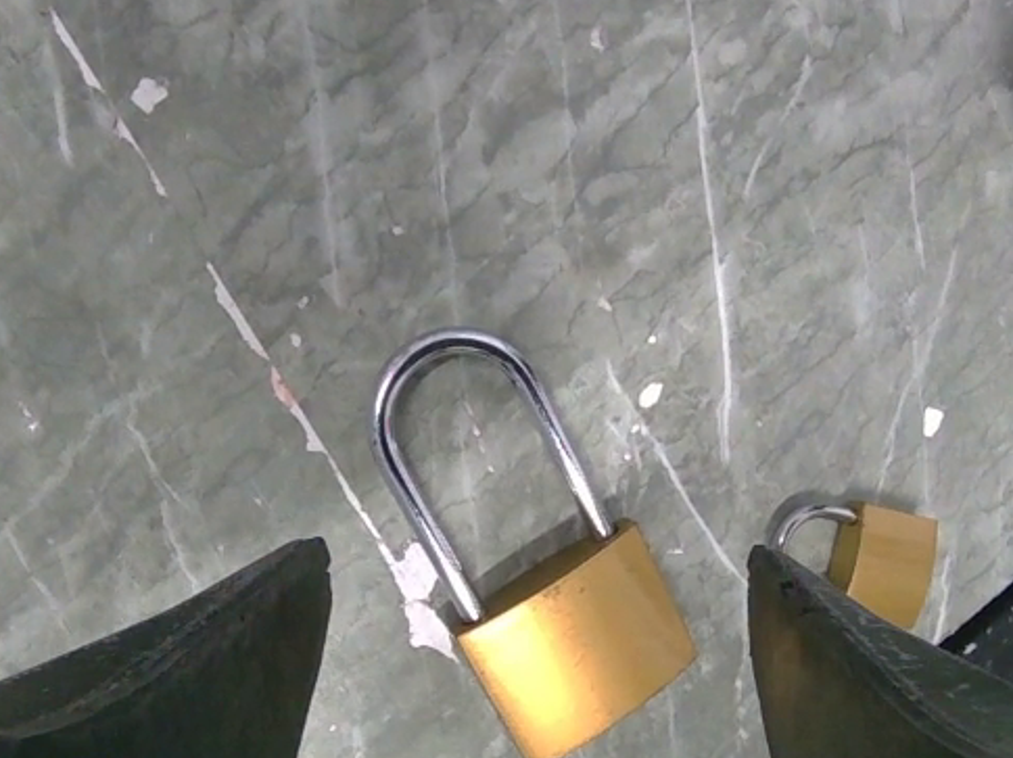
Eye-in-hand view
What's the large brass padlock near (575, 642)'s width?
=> 46 mm
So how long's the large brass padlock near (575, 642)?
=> 113 mm
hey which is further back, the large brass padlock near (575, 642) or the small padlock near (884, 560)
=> The small padlock
